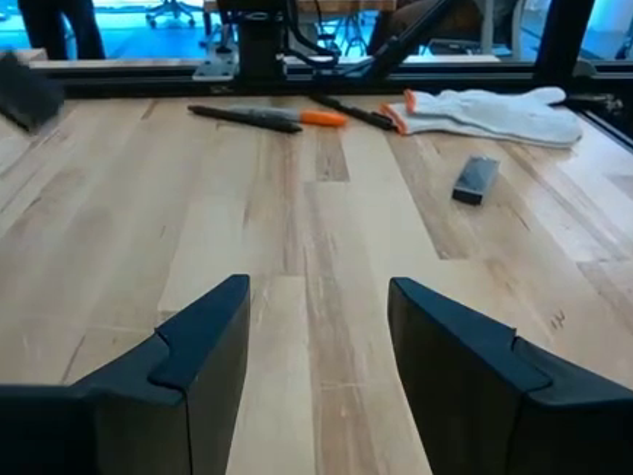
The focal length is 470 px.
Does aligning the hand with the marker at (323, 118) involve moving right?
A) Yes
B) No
A) Yes
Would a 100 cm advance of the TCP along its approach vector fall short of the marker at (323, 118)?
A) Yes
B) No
B) No
